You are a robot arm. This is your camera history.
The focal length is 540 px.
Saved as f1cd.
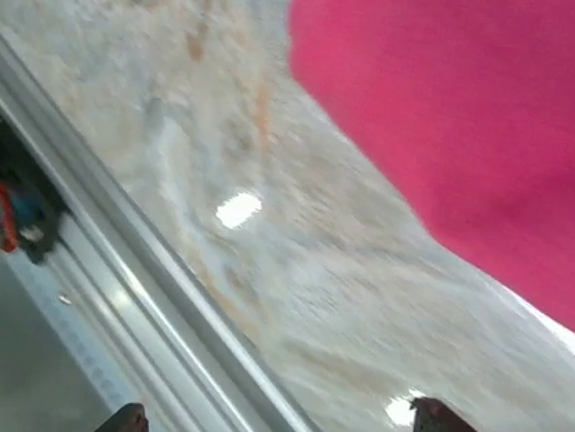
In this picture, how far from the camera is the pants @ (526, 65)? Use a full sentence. The pants @ (526, 65) are at a depth of 148 millimetres.
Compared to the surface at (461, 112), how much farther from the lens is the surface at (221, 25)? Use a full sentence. The depth offset of the surface at (221, 25) relative to the surface at (461, 112) is 55 millimetres.
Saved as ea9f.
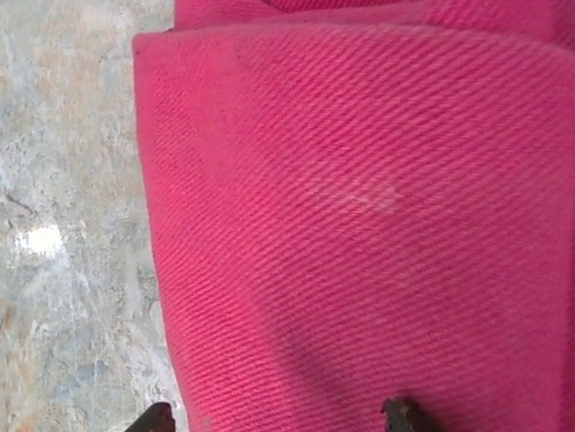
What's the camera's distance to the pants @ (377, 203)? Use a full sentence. Measured from the camera, the pants @ (377, 203) are 89 millimetres away.
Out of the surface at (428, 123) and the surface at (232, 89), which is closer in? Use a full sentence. Of the surface at (428, 123) and the surface at (232, 89), the shallower in depth is the surface at (428, 123).
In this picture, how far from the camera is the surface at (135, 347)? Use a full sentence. The camera sees the surface at (135, 347) at a depth of 183 millimetres.
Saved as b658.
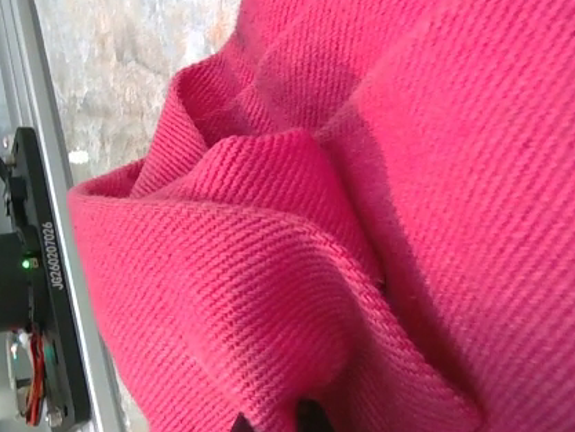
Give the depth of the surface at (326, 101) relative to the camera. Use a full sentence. The range from the camera to the surface at (326, 101) is 108 millimetres.
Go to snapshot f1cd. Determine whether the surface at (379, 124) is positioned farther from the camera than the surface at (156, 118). No.
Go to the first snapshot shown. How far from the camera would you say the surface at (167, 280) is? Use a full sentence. Looking through the camera, the surface at (167, 280) is about 294 millimetres away.
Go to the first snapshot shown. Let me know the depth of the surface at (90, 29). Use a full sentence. The estimated depth of the surface at (90, 29) from the camera is 270 millimetres.
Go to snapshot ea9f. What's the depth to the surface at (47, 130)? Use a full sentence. From where the picture was taken, the surface at (47, 130) is about 198 millimetres away.
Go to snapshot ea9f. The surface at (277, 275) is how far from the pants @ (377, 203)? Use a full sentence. The distance of the pants @ (377, 203) from the surface at (277, 275) is about 24 millimetres.
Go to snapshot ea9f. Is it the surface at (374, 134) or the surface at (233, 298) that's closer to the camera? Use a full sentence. Of the two, the surface at (374, 134) and the surface at (233, 298), the one nearest the camera is the surface at (374, 134).
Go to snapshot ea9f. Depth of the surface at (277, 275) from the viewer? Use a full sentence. The surface at (277, 275) has a depth from the camera of 101 millimetres.
